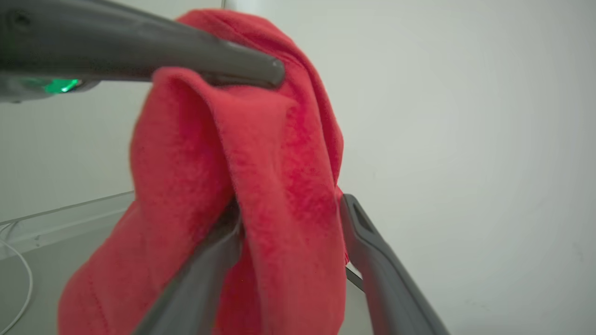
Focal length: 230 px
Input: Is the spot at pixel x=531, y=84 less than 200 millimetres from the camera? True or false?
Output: false
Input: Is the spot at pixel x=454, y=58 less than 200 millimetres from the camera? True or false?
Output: false
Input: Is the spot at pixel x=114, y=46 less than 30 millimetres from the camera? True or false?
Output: false
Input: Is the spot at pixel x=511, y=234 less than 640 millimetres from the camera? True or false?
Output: true
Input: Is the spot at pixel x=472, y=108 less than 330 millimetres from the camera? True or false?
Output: false
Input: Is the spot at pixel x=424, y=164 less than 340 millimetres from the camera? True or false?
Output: false
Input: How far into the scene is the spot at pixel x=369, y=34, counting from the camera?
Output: In this image, the depth of the spot at pixel x=369, y=34 is roughly 521 millimetres.
